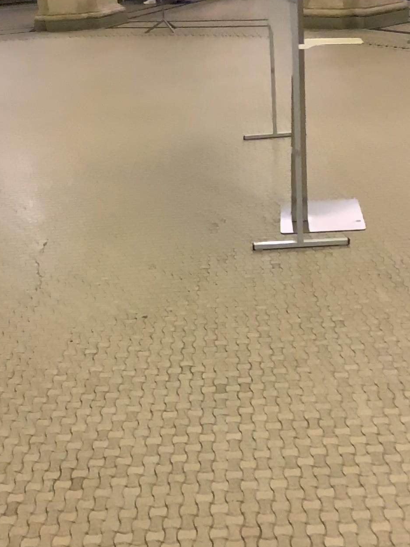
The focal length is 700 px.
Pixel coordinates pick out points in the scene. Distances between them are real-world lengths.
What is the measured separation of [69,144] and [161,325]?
8.87 feet

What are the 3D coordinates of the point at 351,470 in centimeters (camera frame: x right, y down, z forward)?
(39, 53, 187)

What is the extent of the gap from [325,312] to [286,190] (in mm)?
1308

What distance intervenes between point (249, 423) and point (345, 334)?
1.90 ft

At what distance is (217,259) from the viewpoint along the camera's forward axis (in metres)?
3.11

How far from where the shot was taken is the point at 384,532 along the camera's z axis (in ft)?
5.46

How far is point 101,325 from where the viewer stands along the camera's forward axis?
2674 mm

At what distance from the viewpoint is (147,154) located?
15.1ft

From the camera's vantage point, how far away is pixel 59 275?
311 cm

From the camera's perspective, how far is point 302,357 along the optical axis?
2.36m

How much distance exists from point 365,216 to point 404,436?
1.62 metres

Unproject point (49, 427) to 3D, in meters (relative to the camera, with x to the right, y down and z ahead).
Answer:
(-0.48, 0.47, 2.14)

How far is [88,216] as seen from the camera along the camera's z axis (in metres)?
3.72

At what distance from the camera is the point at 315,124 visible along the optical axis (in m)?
4.89

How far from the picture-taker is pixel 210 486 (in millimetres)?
1861

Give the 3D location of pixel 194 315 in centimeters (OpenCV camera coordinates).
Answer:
(-4, 16, 268)
